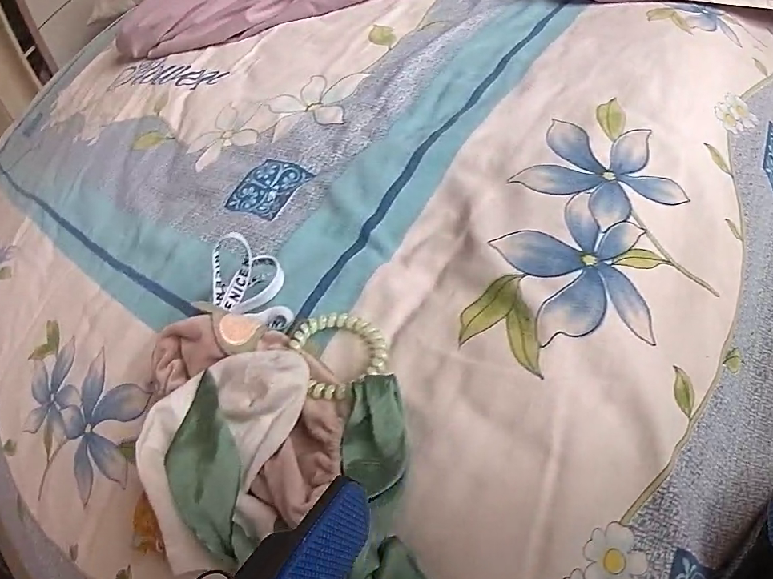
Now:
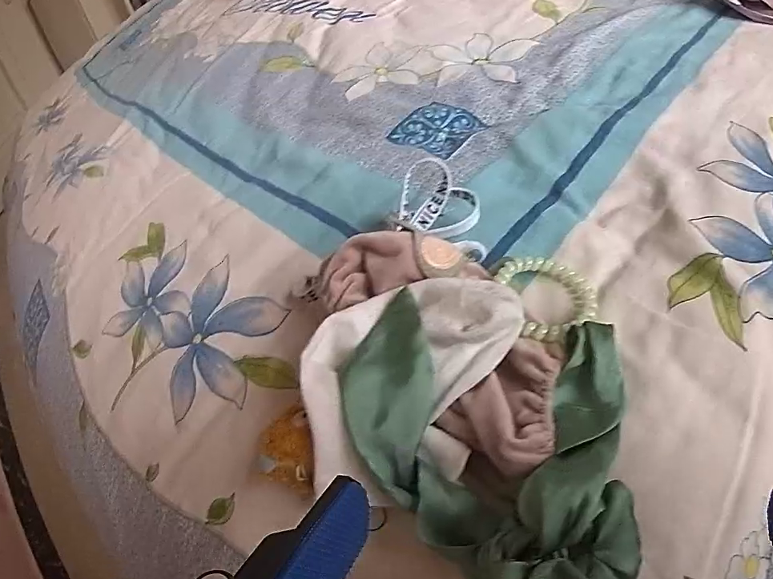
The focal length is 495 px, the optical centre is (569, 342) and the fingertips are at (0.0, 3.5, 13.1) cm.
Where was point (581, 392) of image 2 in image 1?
[370, 446]
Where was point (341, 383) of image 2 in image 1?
[166, 465]
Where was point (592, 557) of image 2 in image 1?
out of view
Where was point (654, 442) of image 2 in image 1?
[443, 490]
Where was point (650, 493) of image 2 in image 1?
[444, 543]
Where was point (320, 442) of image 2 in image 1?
[160, 519]
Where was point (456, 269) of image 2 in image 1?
[253, 342]
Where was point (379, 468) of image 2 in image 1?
[206, 537]
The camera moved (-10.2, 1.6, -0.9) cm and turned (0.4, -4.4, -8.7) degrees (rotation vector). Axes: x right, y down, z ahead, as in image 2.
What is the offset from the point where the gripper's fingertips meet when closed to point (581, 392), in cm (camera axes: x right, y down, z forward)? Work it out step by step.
In image 1: (370, 446)
Lens distortion: too large to triangulate
Depth ≈ 26.2 cm
Right of the camera = (x - centre x) · depth / focal length = (581 - 569) · 26.2 / 495 = 0.6 cm
Down from the camera = (y - centre y) · depth / focal length = (392 - 342) · 26.2 / 495 = 2.6 cm
Offset = (right, down, depth) - fingertips = (0.6, 2.6, 26.2) - (0.0, 3.5, 13.1) = (0.6, -0.9, 13.1) cm
Between the fingers? no
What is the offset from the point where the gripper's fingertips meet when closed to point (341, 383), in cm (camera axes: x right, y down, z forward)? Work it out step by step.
In image 1: (166, 465)
Lens distortion: too large to triangulate
Depth ≈ 22.3 cm
Right of the camera ≈ -11.1 cm
Down from the camera ≈ 2.0 cm
Offset = (right, down, depth) - fingertips = (-11.1, 2.0, 22.3) - (0.0, 3.5, 13.1) = (-11.1, -1.5, 9.2) cm
Between the fingers? no
